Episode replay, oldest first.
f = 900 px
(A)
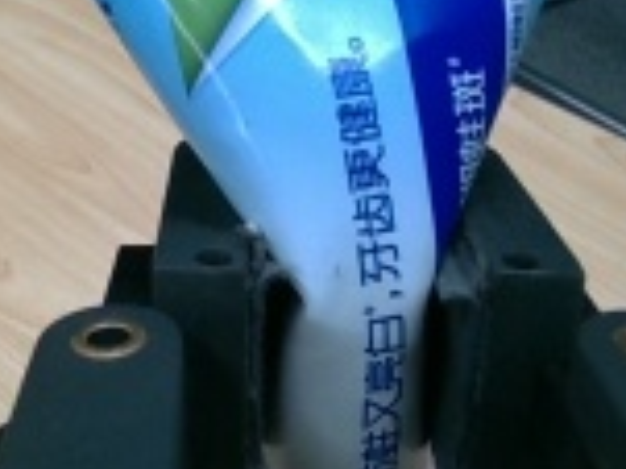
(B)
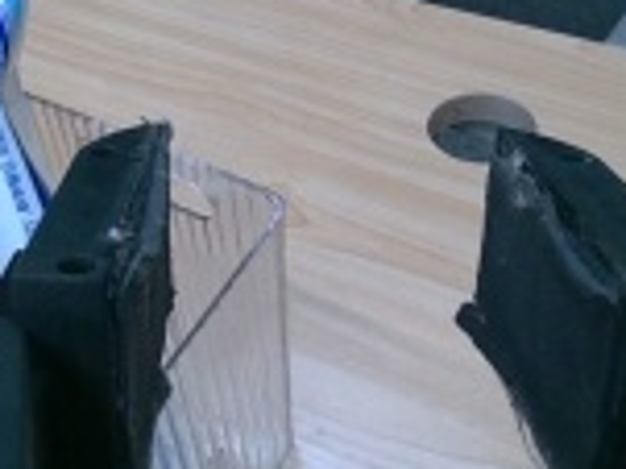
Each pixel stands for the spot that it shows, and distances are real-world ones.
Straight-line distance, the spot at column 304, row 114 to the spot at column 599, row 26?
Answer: approximately 48.2 inches
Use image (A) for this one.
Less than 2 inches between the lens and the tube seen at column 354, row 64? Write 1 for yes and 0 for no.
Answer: 0
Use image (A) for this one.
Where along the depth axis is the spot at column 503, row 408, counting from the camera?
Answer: approximately 3.2 inches
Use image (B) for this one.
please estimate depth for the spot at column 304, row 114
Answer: approximately 17.4 inches
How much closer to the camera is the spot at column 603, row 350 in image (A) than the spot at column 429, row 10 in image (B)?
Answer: 16.5 inches
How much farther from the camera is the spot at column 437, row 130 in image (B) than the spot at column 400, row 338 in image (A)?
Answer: 13.7 inches
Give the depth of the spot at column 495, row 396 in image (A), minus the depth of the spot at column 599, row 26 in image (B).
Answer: -57.0 inches
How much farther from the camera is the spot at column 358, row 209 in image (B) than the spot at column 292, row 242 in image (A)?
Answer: 12.3 inches
